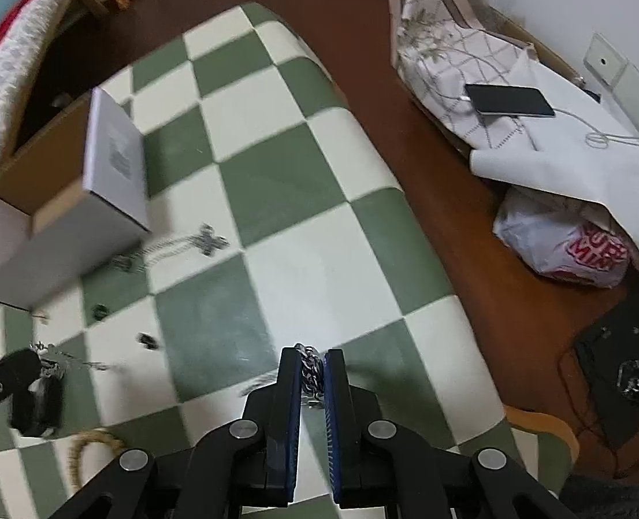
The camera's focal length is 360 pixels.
Does the camera see the surface at (583, 424) at a greater distance than the surface at (568, 170)?
yes
What's the 3D distance the surface at (286, 114) to the surface at (532, 212) in cm? Reply in plain English.
Going straight from the surface at (286, 114) to the surface at (532, 212) covers 47.5 centimeters.
Depth of the surface at (63, 278) from the viewer in cm? Reply in plain English.
The distance between the lens and the surface at (63, 278) is 25.5 centimeters.
Depth-wise, the surface at (496, 47) or the surface at (286, 114): which comes first? Reply in plain English.
In this photo, of the surface at (496, 47) and the surface at (286, 114), the one closer to the camera is the surface at (286, 114).
What distance is the surface at (532, 212) from the camera at in cm? Reply in plain English.
The surface at (532, 212) sits 53.3 centimeters from the camera.
camera to the surface at (581, 270) distance pls
Give it in cm. Reply in plain English.
The surface at (581, 270) has a depth from the camera of 47.0 centimeters.
Straight-line distance, the surface at (63, 278) to the surface at (581, 270) in cm? Reply in plain English.
The straight-line distance between the surface at (63, 278) and the surface at (581, 270) is 68.9 centimeters.
how far between the surface at (583, 424) and the surface at (568, 170)
Give it in cm. Reply in plain English.
Taking depth into account, the surface at (583, 424) and the surface at (568, 170) are 47.4 centimeters apart.
